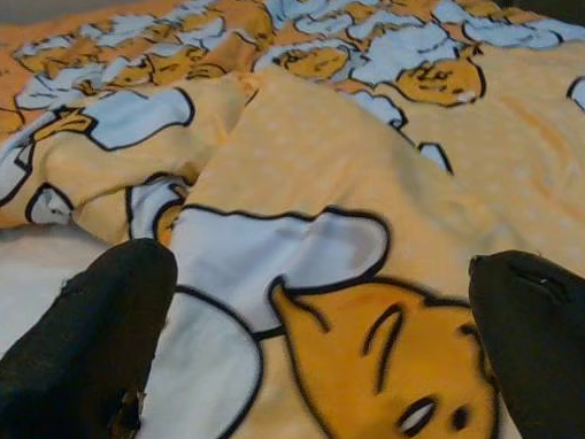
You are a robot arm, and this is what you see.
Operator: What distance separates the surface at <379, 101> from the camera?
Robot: The z-distance from the camera to the surface at <379, 101> is 0.560 m.
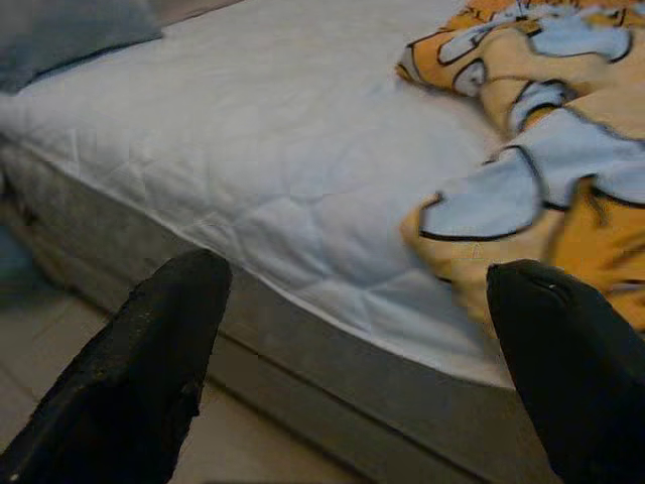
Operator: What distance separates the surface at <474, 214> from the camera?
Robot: The z-distance from the camera to the surface at <474, 214> is 0.358 m.
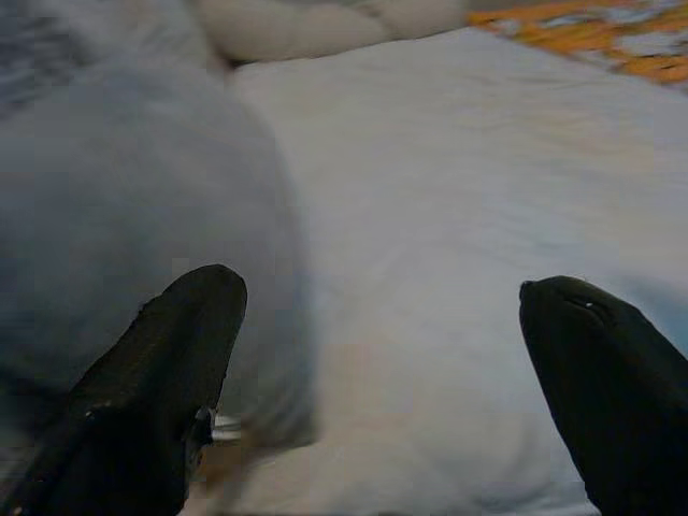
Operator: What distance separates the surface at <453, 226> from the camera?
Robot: The z-distance from the camera to the surface at <453, 226> is 0.490 m.
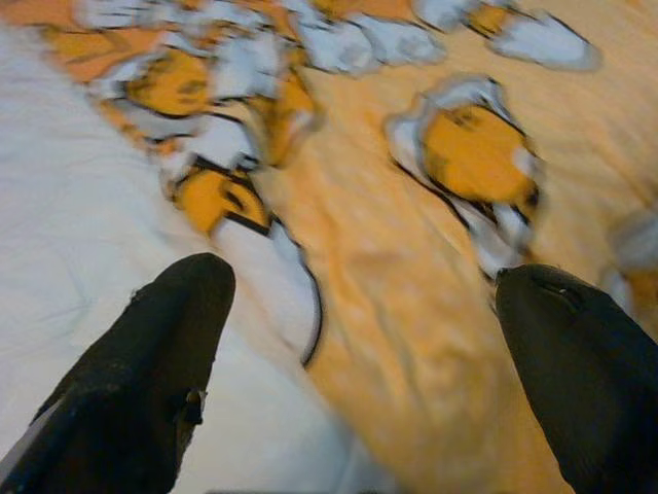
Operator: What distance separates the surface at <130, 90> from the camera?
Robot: The z-distance from the camera to the surface at <130, 90> is 0.480 m.
